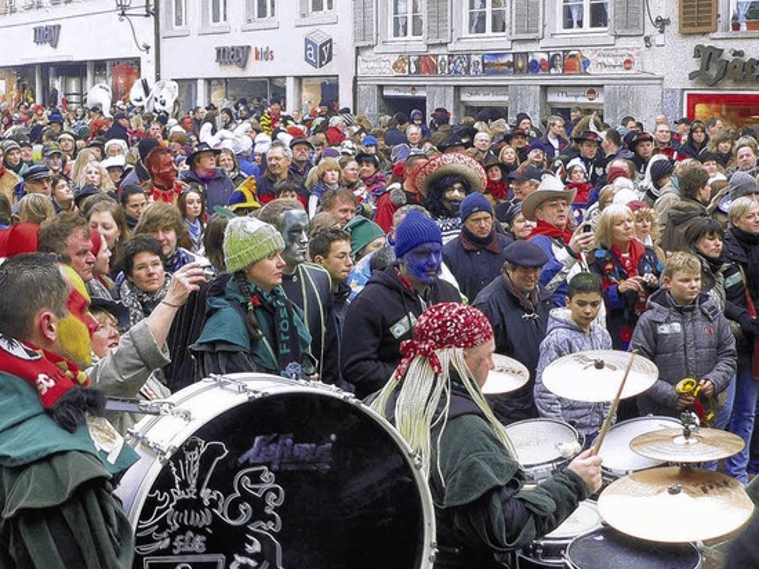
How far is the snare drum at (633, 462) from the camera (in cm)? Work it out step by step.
Edges: (599, 451), (678, 427)
True span ≈ 33.8 cm
Span in the image = √((678 − 599)² + (451 − 427)²) = 83 px
Focal length ≈ 1180 px
Depth = focal length × true span / span in the image = 1180 × 33.8 / 83 = 480.5 cm
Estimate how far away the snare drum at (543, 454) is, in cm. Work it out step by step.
Edges: (517, 458), (578, 432)
True span ≈ 25.8 cm
Span in the image = √((578 − 517)² + (458 − 432)²) = 66 px
Depth = focal length × true span / span in the image = 1180 × 25.8 / 66 = 461.3 cm
